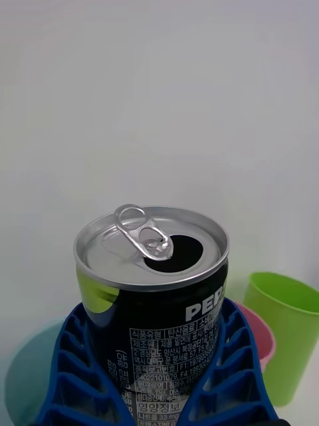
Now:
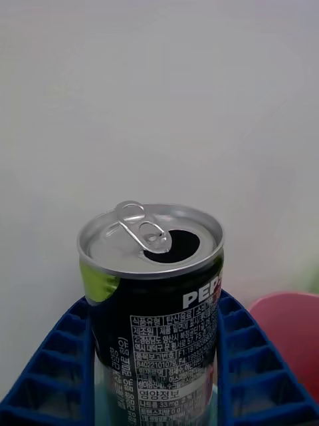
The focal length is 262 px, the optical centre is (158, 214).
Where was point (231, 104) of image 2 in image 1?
[175, 158]
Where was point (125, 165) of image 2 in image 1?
[107, 181]
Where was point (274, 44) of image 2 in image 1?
[203, 130]
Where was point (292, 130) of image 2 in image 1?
[211, 181]
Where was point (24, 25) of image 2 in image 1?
[65, 92]
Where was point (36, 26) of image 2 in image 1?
[71, 94]
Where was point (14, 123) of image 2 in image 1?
[47, 142]
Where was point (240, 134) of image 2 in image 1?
[179, 177]
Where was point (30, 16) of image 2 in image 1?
[69, 89]
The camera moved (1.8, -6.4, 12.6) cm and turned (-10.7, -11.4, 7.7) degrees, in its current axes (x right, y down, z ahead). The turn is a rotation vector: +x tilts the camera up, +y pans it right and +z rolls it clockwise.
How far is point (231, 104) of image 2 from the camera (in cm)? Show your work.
In image 1: (175, 158)
Lens distortion: small
Corrected for the turn = (175, 158) rotated by (10.7, 11.4, -7.7) degrees = (219, 96)
Parallax in x = 219 - 231 = -12 px
Pixels from centre = 219 - 158 = 61 px
Depth = (focal length · move right - pixels from centre · move ahead) / parallax = (262 · 1.8 - 61 · 12.6) / (-12) = (471.6 - 768.6) / (-12) = -297 / (-12) = 24.8 cm
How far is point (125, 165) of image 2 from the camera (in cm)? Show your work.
In image 1: (107, 181)
Lens distortion: small
Corrected for the turn = (107, 181) rotated by (10.7, 11.4, -7.7) degrees = (151, 135)
Parallax in y = 135 - 165 = -30 px
Pixels from centre = 135 - 214 = -79 px
Depth = (focal length · move down - pixels from centre · move ahead) / parallax = (262 · (-6.4) - (-79) · 12.6) / (-30) = (-1676.8 - (-995.4)) / (-30) = -681.4 / (-30) = 22.7 cm
